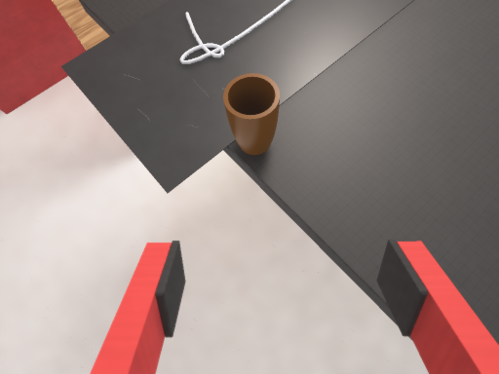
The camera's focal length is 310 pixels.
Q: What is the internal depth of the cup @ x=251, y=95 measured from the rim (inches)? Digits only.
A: 3.2
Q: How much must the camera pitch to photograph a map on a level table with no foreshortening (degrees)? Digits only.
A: 23
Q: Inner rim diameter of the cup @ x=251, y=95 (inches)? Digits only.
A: 1.9
